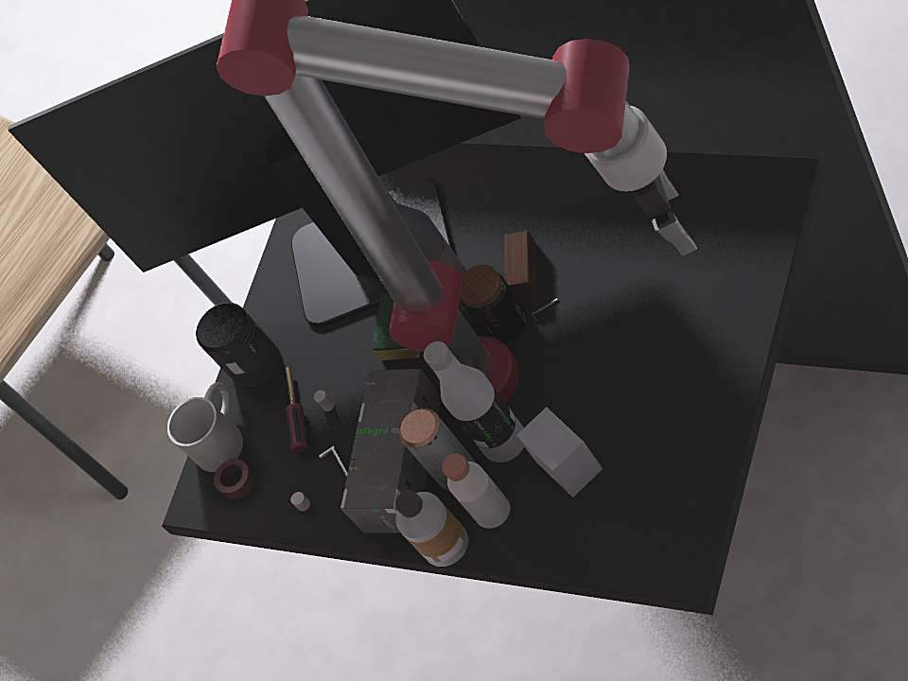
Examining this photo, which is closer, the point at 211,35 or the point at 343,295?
the point at 343,295

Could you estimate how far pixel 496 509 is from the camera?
2504mm

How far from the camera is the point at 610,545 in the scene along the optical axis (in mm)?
2461

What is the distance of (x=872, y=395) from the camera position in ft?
10.823

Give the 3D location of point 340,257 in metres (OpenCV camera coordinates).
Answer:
(-0.154, -0.112, 2.815)

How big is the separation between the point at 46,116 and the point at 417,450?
23.35 inches

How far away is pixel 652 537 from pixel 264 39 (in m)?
0.803

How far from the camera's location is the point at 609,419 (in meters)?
2.546

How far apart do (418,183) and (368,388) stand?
1.160ft

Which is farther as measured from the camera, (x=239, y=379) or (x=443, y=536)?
(x=239, y=379)

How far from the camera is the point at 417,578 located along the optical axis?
11.294 feet

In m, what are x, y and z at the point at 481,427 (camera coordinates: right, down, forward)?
(0.034, 0.104, 2.495)

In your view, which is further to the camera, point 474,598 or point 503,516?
point 474,598

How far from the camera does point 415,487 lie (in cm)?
257.1

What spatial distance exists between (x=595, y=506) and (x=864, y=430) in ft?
3.005

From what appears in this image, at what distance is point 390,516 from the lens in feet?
8.317

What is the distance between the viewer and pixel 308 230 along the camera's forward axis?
2.859 meters

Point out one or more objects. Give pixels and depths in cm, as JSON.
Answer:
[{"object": "block", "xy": [521, 264], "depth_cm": 266.6}]
